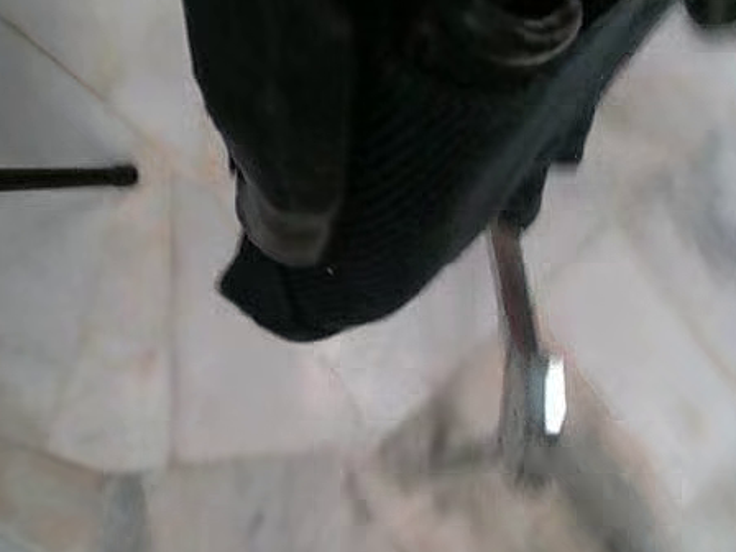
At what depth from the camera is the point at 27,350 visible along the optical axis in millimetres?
704

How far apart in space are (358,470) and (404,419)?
0.081 m

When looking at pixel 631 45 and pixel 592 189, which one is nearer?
pixel 631 45

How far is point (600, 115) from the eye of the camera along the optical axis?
652 millimetres

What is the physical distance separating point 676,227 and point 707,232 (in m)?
0.031

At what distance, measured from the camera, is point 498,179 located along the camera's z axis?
0.285 feet

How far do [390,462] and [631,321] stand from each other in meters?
0.293

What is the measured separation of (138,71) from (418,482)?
0.523 metres

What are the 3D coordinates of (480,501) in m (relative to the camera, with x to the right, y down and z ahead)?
(0.124, 0.252, 0.746)

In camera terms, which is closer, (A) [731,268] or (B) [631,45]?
(B) [631,45]

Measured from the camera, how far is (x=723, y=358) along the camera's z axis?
2.327 feet

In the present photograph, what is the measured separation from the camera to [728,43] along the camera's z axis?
0.642 metres

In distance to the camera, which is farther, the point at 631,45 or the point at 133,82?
the point at 133,82

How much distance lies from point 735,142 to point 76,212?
0.653m

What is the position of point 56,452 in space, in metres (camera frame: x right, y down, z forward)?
(-0.361, 0.204, 0.734)

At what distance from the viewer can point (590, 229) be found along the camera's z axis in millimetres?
675

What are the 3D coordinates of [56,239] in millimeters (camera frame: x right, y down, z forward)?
(-328, -40, 674)

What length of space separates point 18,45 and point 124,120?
0.125m

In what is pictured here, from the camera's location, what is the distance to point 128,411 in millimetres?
720

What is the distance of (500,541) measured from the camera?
758 millimetres

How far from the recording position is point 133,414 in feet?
2.366
